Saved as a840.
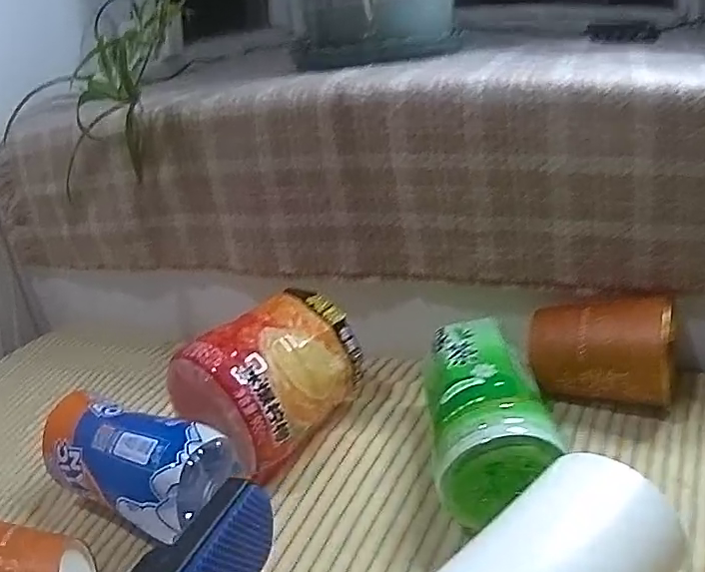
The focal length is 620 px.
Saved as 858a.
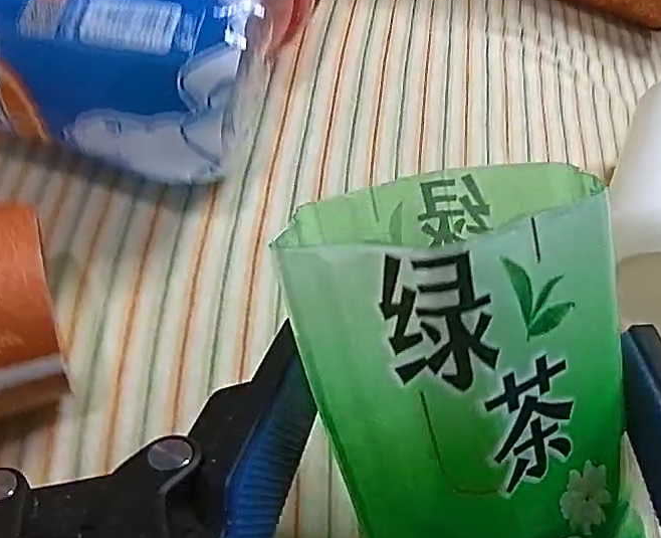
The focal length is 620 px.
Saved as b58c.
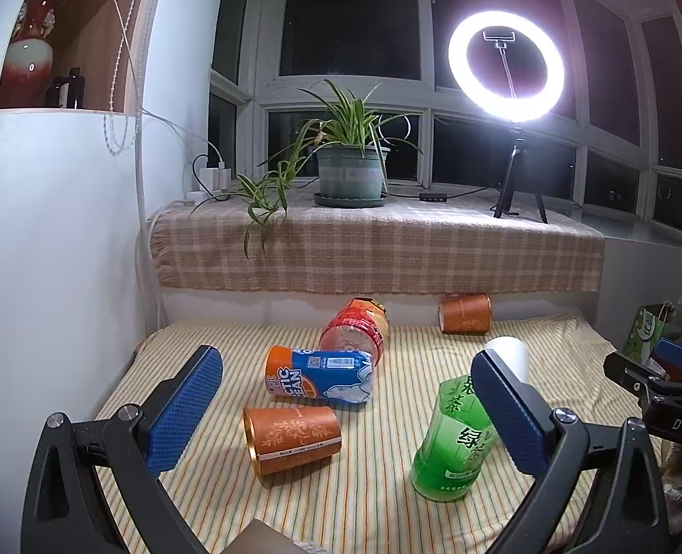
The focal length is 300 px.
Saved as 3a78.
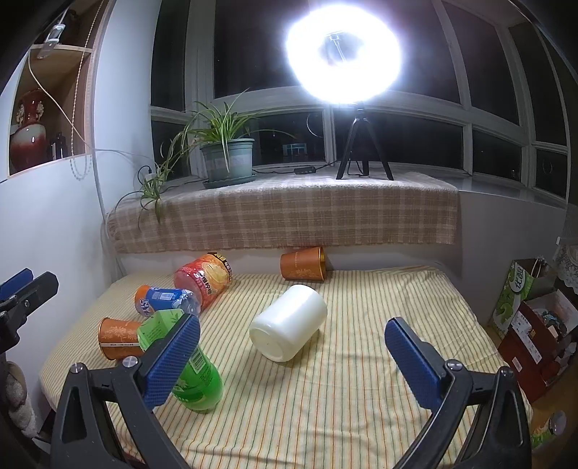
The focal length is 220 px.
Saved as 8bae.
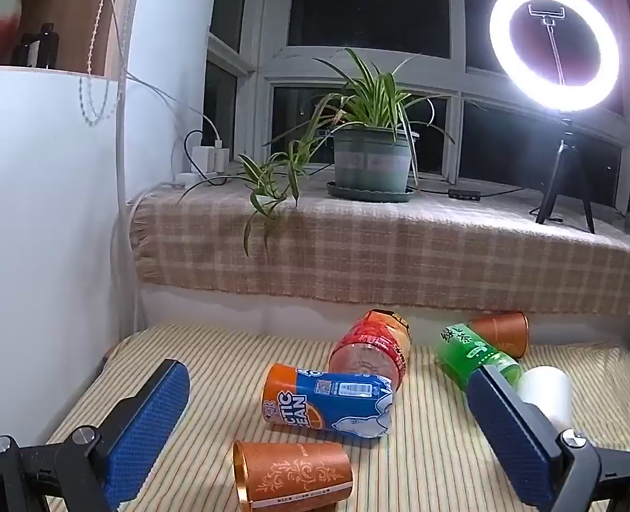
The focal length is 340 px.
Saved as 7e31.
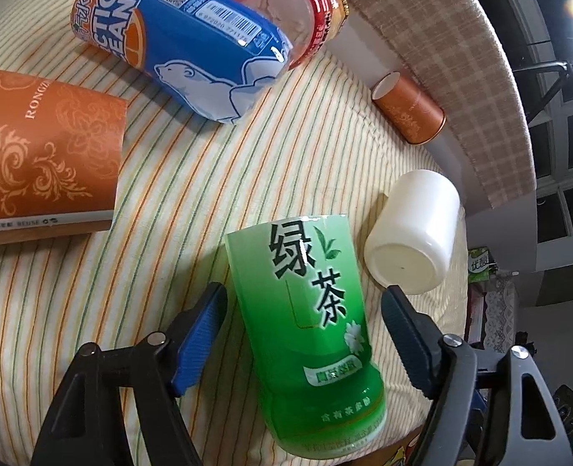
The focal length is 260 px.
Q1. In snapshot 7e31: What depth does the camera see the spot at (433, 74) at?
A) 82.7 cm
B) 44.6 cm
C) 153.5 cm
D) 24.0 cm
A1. D

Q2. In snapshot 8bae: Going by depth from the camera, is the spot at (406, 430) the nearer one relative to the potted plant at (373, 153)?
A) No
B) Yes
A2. B

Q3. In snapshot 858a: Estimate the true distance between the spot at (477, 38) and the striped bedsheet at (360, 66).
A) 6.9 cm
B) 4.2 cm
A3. A

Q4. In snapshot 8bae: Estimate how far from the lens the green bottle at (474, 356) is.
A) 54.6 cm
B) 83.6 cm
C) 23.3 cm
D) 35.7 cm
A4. D

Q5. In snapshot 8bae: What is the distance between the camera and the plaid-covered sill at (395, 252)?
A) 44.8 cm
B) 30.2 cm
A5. A

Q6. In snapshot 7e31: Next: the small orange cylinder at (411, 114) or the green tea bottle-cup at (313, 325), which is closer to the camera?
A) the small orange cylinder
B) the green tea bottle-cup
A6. B

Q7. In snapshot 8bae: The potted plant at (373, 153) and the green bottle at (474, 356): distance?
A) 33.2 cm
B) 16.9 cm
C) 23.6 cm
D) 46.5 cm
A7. A

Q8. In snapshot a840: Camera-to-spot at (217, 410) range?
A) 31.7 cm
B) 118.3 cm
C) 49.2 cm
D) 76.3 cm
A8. A

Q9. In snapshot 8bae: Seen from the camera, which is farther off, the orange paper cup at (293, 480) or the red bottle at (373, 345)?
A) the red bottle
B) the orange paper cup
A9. A

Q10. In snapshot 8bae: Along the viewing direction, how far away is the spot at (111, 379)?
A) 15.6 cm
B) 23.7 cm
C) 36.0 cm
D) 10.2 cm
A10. C

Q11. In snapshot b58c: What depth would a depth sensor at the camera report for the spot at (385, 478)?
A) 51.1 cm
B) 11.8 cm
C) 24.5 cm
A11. C

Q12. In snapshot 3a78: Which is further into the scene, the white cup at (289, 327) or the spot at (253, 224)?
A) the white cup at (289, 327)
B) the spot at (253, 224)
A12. B

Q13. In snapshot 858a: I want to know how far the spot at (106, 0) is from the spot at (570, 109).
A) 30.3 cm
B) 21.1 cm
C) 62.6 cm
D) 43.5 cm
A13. B

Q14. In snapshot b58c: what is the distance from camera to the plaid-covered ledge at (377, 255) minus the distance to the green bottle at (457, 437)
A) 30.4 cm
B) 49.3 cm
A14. A

